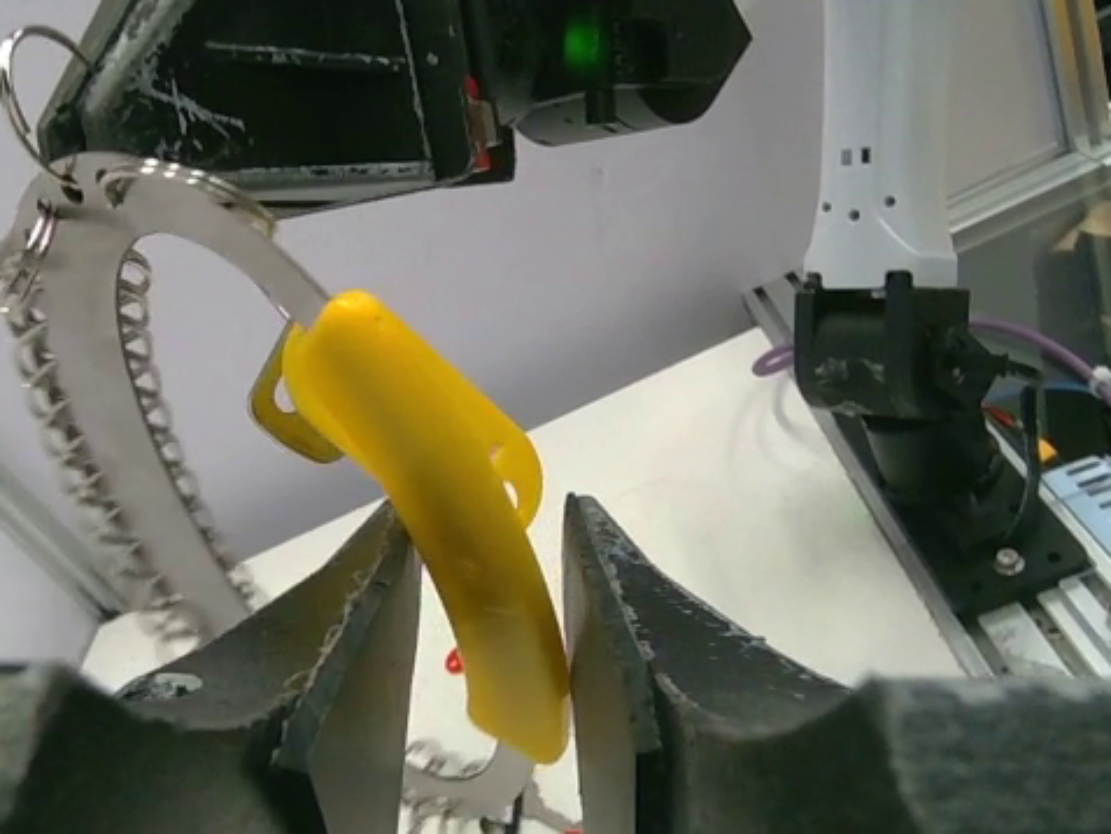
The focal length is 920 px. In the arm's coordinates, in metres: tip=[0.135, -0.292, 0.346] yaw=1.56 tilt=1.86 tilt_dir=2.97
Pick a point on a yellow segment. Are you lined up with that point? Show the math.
Yellow segment: at (439, 478)
Going straight down, the gripper lands: below the image
Gap right in the image ≈ 0.006 m
Gap up in the image ≈ -0.025 m, ignoring height (the point only appears above the landing spot because of the viewpoint)
Image right, in the arm's axes = (cos(yaw), sin(yaw)) = (cos(1.56), sin(1.56)) = (0.011, 1.000)
Image up, in the arm's axes = (-sin(yaw), cos(yaw)) = (-1.000, 0.011)
Move = gap right × image right + gap up × image up = 0.006 × (0.011, 1.000) + (-0.025) × (-1.000, 0.011) = (0.025, 0.006) m
Goal = tip + move = (0.135, -0.292) + (0.025, 0.006) = (0.160, -0.286) m
Distance to move = √(0.025² + 0.006²) = 0.026 m
Lined up (within 0.02 m)? 0.026 ≥ 0.02, so no
